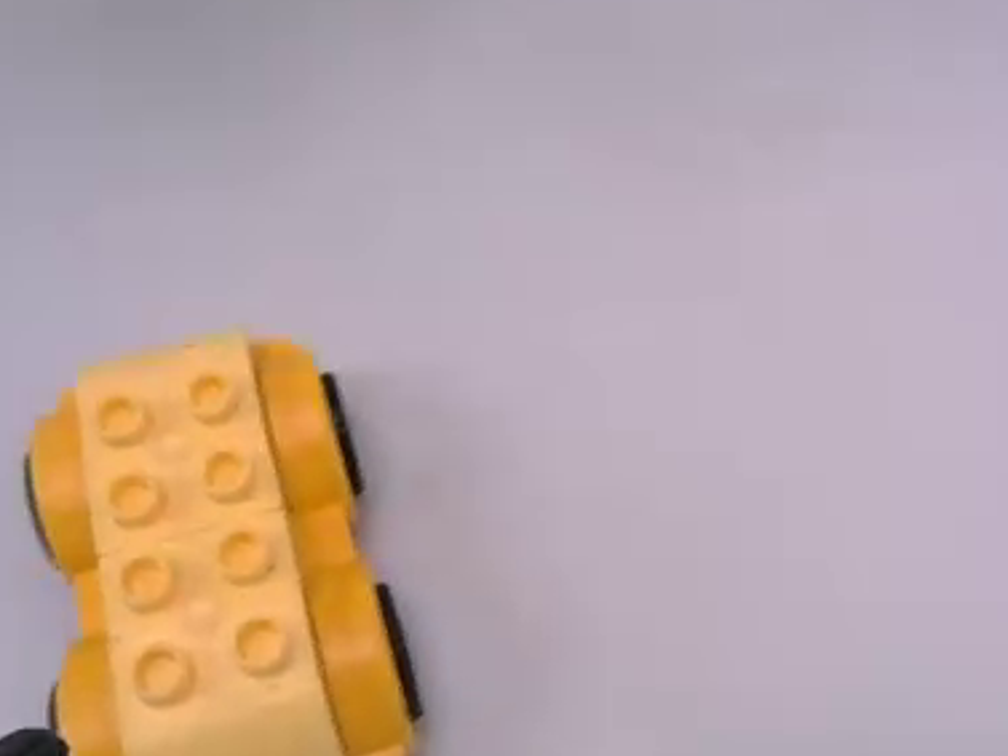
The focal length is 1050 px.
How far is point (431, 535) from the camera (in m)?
0.22
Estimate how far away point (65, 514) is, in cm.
18.7
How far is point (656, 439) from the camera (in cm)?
23.7
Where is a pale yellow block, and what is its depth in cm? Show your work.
Location: (175, 426)
Opposite edges: (85, 464), (262, 424)
Apparent size = sqrt((262 - 85)**2 + (464 - 424)**2) = 181 px
Actual size ~ 3.1 cm
Distance from the camera = focal length * actual size / apparent size = 1050 * 3.1 / 181 = 18.0 cm
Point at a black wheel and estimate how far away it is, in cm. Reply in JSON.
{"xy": [330, 380], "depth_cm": 21.8}
